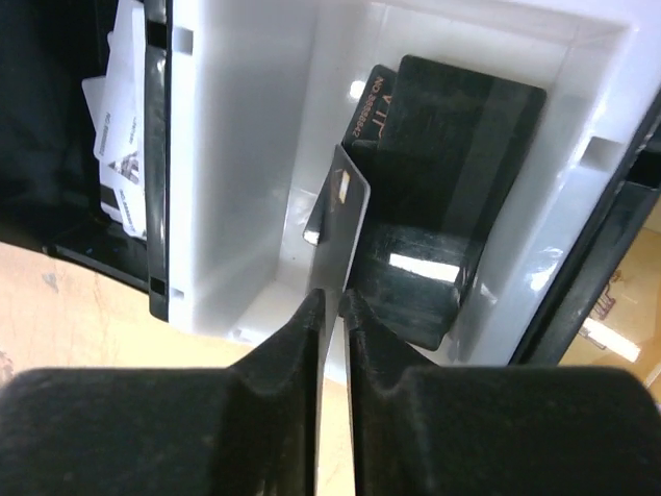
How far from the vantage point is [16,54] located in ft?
0.596

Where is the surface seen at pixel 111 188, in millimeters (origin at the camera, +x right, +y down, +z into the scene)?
(-125, -34, 235)

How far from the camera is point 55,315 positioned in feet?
1.115

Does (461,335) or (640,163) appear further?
(461,335)

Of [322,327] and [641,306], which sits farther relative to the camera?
[641,306]

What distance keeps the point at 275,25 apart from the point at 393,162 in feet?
0.219

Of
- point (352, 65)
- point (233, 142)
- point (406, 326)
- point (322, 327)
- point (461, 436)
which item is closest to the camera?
point (461, 436)

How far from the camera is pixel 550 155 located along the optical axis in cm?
11.0

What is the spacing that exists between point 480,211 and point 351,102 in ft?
0.240

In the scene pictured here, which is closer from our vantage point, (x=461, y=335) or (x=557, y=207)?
(x=557, y=207)

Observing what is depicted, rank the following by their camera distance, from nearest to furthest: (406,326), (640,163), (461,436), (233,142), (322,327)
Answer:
1. (461,436)
2. (640,163)
3. (322,327)
4. (233,142)
5. (406,326)

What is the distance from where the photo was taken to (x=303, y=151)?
20.0 centimetres

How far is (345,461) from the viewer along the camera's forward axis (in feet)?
0.917

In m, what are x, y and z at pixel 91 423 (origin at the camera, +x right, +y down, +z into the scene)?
(-0.019, 0.014, 0.032)

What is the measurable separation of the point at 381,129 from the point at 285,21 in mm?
53

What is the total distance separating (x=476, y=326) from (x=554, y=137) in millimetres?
62

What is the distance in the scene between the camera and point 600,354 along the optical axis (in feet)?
0.536

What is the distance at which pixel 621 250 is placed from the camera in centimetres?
9.5

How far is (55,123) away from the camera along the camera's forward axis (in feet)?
0.685

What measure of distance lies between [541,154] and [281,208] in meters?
0.125

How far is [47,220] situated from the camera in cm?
22.4

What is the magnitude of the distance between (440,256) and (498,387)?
148 millimetres

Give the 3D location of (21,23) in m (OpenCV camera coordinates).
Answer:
(-0.134, -0.097, 0.178)
